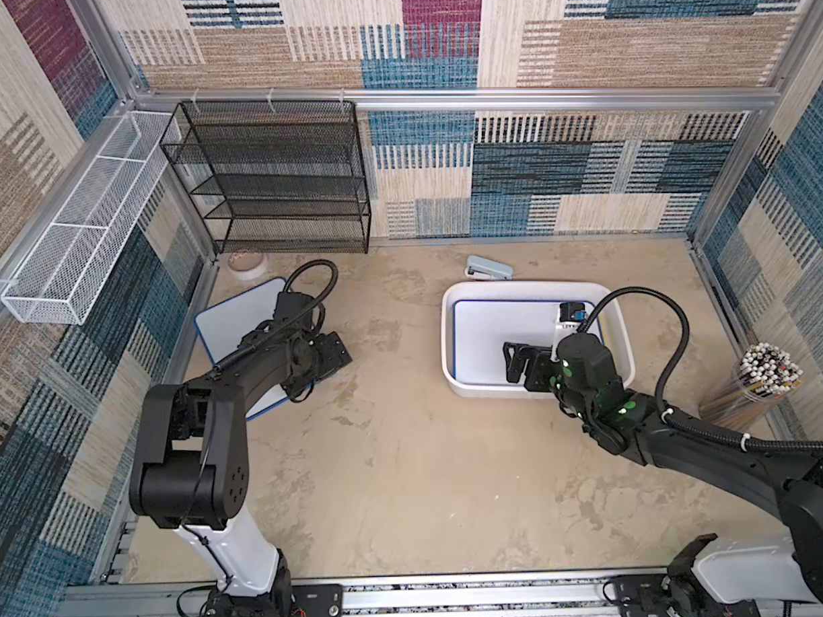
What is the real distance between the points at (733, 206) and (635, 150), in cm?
26.3
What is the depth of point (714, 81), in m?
0.970
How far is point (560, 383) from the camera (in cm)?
74.6
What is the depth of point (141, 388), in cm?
97.7
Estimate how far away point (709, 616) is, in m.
0.690
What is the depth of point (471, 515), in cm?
84.3
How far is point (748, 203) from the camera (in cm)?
108.5
